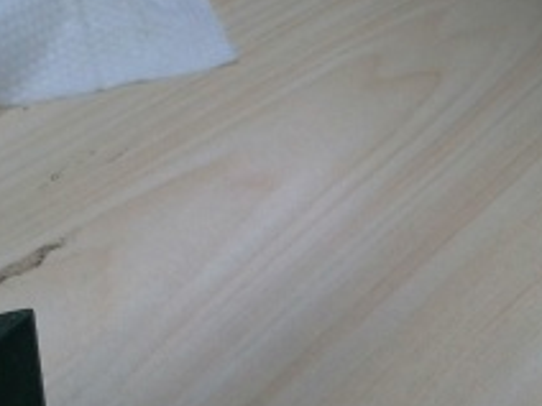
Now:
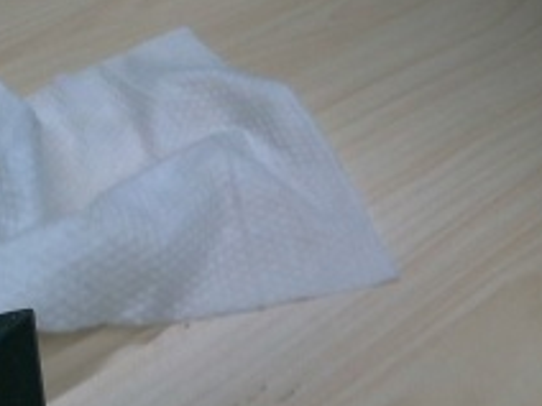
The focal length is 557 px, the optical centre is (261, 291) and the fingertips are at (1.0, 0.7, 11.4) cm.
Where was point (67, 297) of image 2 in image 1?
out of view
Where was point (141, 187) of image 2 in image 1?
out of view
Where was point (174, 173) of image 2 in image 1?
out of view
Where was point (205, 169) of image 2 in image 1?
out of view
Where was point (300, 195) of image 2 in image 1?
out of view
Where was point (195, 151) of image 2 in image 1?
out of view
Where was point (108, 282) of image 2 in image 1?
out of view
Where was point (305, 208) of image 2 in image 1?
[146, 2]
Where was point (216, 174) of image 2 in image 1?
out of view
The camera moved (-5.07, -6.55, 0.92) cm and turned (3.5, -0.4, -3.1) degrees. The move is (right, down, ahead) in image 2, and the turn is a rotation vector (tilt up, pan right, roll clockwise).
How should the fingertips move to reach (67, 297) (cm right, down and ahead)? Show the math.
In image 1: out of view, so can't triangulate
Depth ~ 15.7 cm
Right of the camera = (x - centre x) * depth / focal length = (67 - 261) * 15.7 / 557 = -5.5 cm
Down from the camera = (y - centre y) * depth / focal length = (297 - 291) * 15.7 / 557 = 0.2 cm
From the fingertips = (right, down, depth) - fingertips = (-5.5, 0.2, 15.7) - (1.0, 0.7, 11.4) = (-6.5, -0.5, 4.3) cm
Between the fingers? no
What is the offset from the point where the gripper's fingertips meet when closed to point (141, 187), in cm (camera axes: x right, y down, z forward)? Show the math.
In image 1: out of view, so can't triangulate
Depth ~ 18.4 cm
Right of the camera = (x - centre x) * depth / focal length = (141 - 261) * 18.4 / 557 = -4.0 cm
Down from the camera = (y - centre y) * depth / focal length = (187 - 291) * 18.4 / 557 = -3.4 cm
From the fingertips = (right, down, depth) - fingertips = (-4.0, -3.4, 18.4) - (1.0, 0.7, 11.4) = (-5.0, -4.1, 7.0) cm
Between the fingers? no
